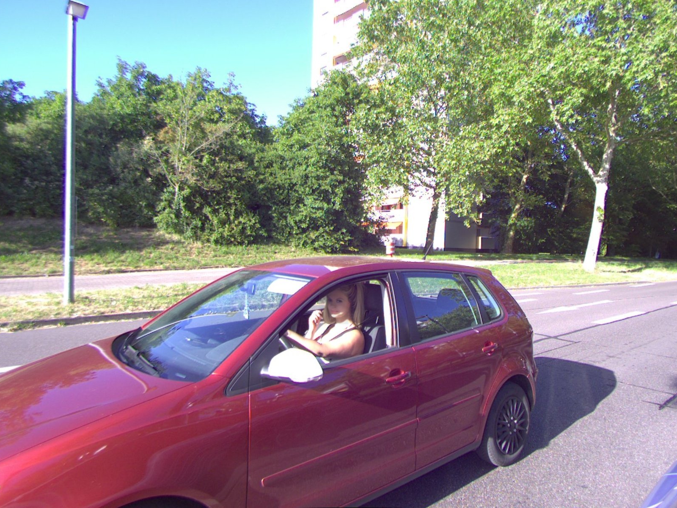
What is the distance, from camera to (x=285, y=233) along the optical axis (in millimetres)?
21888

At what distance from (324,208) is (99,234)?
10.2 meters

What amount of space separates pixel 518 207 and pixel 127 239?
29.6 metres

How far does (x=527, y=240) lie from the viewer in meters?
37.4

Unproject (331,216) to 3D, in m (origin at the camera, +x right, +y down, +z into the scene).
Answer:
(-0.35, -1.91, 22.58)

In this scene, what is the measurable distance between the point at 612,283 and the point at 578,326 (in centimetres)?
1234

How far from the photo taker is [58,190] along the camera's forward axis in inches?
717

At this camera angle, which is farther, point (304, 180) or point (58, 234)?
point (304, 180)

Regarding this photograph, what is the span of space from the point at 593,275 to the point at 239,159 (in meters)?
19.1

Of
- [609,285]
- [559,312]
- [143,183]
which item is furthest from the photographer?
[143,183]

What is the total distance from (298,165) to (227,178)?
403 centimetres

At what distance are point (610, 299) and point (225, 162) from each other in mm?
16598

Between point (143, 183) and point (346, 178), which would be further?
point (346, 178)

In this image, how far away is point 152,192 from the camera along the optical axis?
2032 cm

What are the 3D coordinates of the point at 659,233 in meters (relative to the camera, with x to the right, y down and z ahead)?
(37.42, -2.37, 47.48)

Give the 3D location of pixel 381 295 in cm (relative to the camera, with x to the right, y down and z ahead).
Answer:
(42, 39, 405)

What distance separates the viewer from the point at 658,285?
1819 centimetres

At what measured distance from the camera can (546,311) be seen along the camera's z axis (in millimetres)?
10231

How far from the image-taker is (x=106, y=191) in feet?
62.7

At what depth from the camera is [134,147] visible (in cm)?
1907

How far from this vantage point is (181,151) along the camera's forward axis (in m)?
19.5

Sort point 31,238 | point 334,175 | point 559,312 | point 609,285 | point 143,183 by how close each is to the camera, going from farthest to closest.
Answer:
point 334,175
point 143,183
point 609,285
point 31,238
point 559,312
